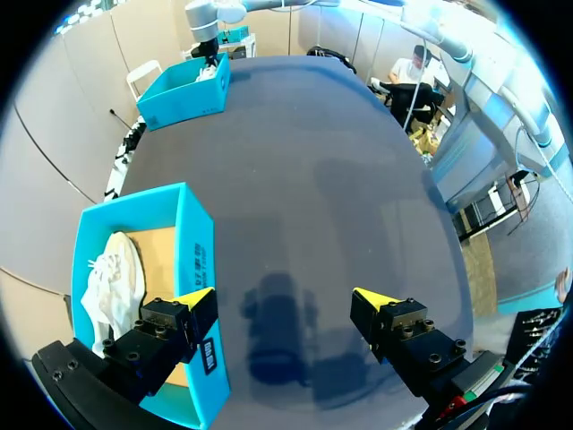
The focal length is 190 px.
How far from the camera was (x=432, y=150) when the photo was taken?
1.381 m

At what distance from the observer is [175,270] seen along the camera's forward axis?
20.3 centimetres

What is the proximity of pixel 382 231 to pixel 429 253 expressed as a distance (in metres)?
0.149

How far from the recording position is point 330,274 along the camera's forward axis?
0.345m

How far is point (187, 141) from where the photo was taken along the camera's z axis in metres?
0.488

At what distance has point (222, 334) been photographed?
0.952ft

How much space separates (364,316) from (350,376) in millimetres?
314

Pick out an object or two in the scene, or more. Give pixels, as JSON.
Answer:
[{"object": "grey-and-white sneaker", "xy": [113, 282]}]

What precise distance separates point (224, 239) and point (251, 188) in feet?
0.426

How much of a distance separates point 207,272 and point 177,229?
10.9 cm

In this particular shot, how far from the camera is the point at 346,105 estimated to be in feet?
1.925

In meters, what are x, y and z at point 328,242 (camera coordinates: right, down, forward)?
(0.086, 0.046, 0.371)

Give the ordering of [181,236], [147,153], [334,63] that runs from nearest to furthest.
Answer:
[181,236] < [147,153] < [334,63]

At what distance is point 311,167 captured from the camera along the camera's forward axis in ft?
1.469

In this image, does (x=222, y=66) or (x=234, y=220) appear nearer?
(x=234, y=220)

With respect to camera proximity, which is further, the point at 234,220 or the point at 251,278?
the point at 234,220

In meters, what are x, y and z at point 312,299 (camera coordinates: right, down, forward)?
(0.051, 0.148, 0.325)

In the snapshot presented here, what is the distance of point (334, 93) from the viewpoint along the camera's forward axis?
2.042ft
